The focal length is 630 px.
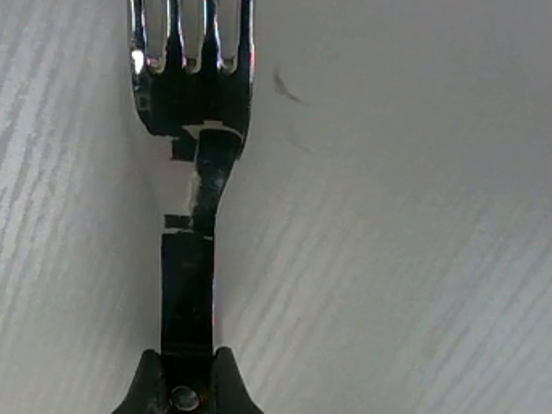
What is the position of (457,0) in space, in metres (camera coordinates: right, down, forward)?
(0.036, -0.041, 0.136)

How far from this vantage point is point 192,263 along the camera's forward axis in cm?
12.8

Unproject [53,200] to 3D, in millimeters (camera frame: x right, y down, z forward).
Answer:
(-49, -2, 135)

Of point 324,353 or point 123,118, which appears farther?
point 324,353

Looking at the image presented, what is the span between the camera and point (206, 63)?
0.126 meters

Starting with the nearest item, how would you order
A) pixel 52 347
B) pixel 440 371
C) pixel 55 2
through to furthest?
pixel 55 2
pixel 52 347
pixel 440 371

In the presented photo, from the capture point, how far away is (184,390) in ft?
0.369

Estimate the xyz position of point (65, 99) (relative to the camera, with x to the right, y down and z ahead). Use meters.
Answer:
(-0.043, -0.022, 0.128)

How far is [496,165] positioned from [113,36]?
8.8 centimetres

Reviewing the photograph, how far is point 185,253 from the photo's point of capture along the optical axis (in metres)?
0.128

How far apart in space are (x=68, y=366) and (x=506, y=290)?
0.110 meters

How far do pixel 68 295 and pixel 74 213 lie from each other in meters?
0.021

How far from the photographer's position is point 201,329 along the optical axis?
13.0 cm

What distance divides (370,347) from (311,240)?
34 mm

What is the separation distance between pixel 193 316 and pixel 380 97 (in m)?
0.061

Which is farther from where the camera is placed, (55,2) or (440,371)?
(440,371)

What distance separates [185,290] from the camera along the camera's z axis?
12.9 centimetres

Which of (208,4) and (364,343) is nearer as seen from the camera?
(208,4)

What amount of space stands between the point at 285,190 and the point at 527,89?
0.055 metres

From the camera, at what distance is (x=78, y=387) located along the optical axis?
0.151 metres

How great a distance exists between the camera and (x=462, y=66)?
14.1cm

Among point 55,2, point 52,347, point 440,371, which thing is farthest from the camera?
point 440,371

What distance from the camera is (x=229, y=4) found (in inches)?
5.00
